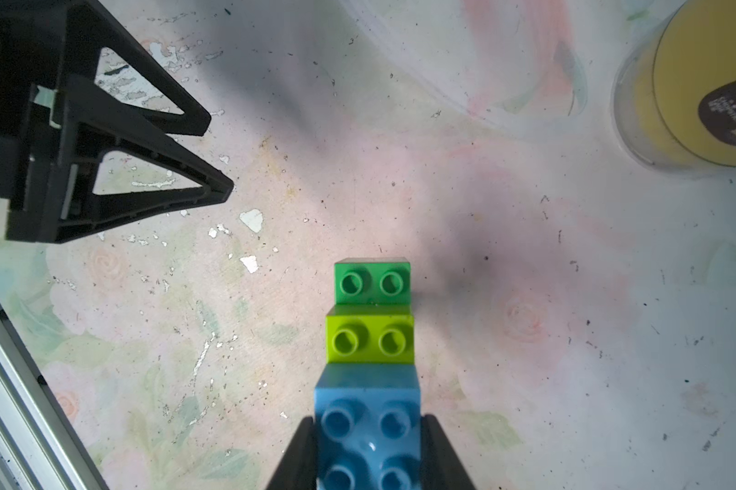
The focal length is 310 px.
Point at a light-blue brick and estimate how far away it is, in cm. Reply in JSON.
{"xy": [367, 448], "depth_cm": 8.6}
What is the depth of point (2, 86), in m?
0.105
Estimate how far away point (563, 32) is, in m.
0.245
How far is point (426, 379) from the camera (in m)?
0.263
